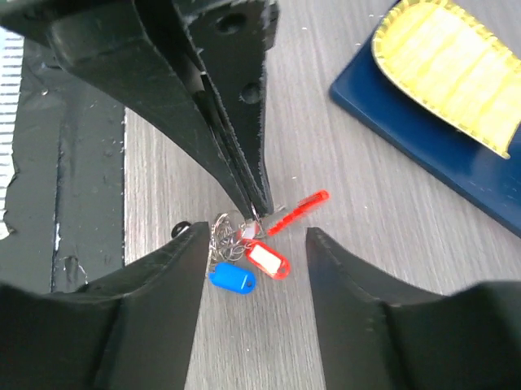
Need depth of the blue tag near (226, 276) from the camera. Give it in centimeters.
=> 28.5 cm
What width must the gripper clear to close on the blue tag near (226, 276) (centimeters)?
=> 2.1 cm
